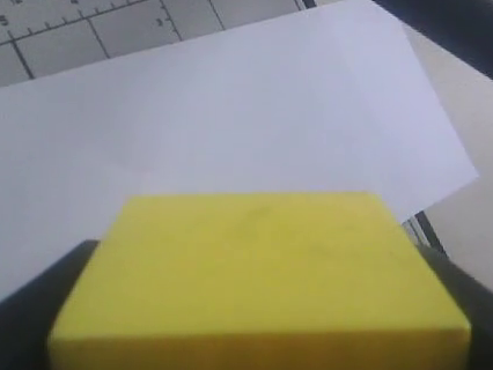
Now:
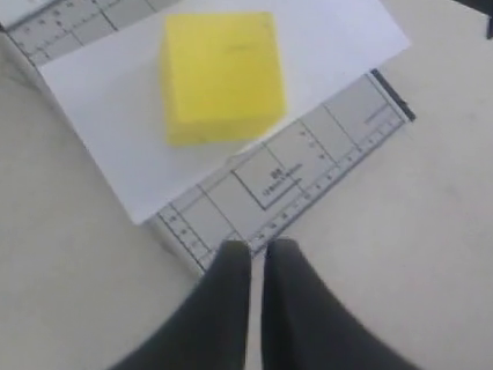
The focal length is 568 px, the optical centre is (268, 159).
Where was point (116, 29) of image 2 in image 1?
[31, 75]
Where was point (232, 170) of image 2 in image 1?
hidden
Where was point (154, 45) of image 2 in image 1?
[95, 116]
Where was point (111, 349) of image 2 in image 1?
out of view
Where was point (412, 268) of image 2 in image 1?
out of view
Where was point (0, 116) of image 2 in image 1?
out of view
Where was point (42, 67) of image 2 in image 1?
out of view
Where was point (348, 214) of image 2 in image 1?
out of view
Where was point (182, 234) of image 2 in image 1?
out of view
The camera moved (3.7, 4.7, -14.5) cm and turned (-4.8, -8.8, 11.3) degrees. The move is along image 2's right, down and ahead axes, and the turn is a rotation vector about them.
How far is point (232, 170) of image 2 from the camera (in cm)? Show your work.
Same point in image 1: hidden, so can't triangulate
Depth ≈ 34.9 cm
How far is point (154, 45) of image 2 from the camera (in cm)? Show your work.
Same point in image 1: (95, 116)
Lens distortion: small
Without the rotation = (95, 116) rotated by (4.8, 8.8, -11.3) degrees = (176, 96)
Disparity in y = 96 − 45 = 51 px
Pixels from centre = 96 − 159 = -63 px
Depth = (focal length × move down − pixels from centre × move ahead) ÷ disparity = (568 × 4.7 − (-63) × (-14.5)) ÷ 51 = (2669.6 − 913.5) ÷ 51 = 1756.1 ÷ 51 = 34.4 cm
